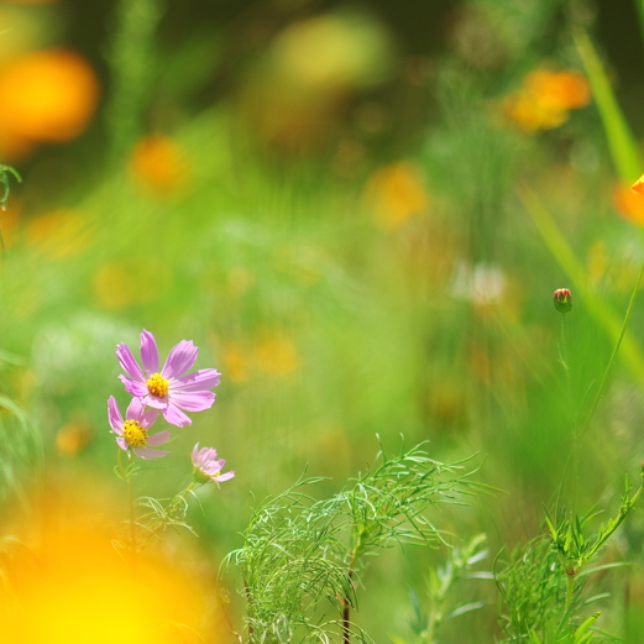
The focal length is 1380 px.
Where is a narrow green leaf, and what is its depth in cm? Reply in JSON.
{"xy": [611, 113], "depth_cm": 87.3}
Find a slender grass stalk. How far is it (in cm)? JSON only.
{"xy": [607, 370], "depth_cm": 65.6}
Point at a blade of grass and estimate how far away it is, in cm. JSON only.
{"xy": [585, 291], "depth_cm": 76.4}
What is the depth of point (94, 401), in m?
1.127
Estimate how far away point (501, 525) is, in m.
0.950
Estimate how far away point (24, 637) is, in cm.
77.6
